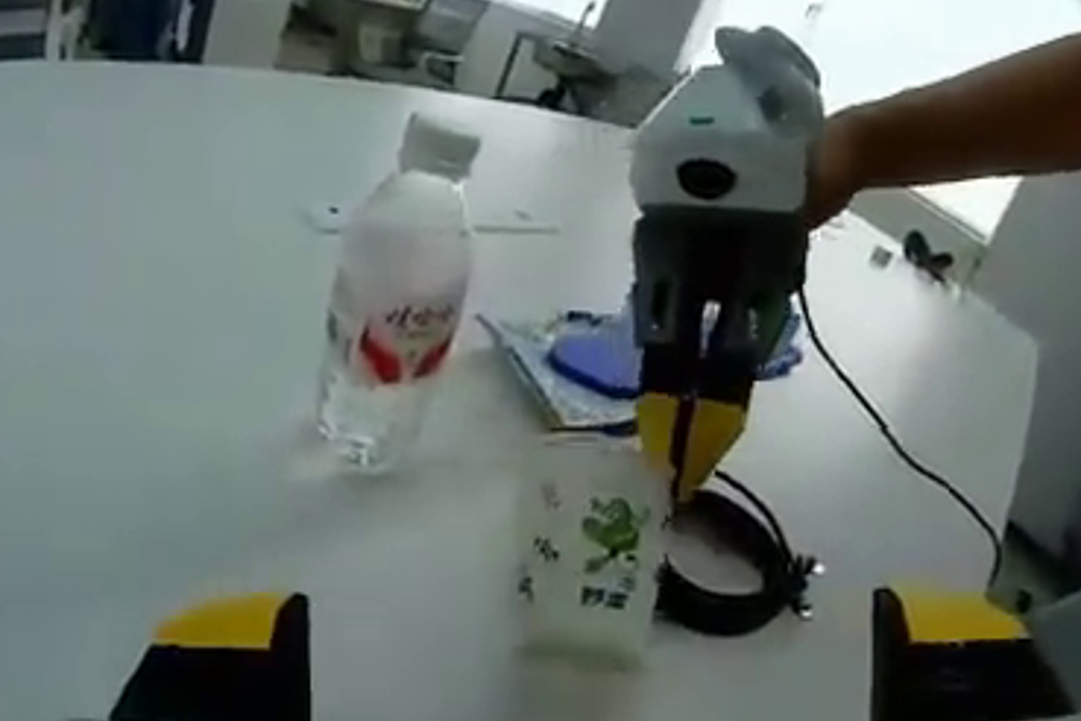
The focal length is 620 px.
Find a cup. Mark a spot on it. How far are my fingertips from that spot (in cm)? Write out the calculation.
Where the fingertips would meet: at (579, 565), depth ≈ 12.4 cm
Cup: at (593, 546), depth ≈ 21.9 cm
Ahead = object depth - fingertip depth = 21.9 - 12.4 = 9.5 cm
Right of the fingertips ≈ 0.3 cm
Down from the fingertips ≈ 3.1 cm
Total distance = sqrt(ahead^2 + right^2 + down^2) = sqrt(9.5^2 + 0.3^2 + 3.1^2) = 10.0 cm
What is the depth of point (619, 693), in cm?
23.8
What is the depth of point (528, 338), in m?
0.45
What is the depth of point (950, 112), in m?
0.27
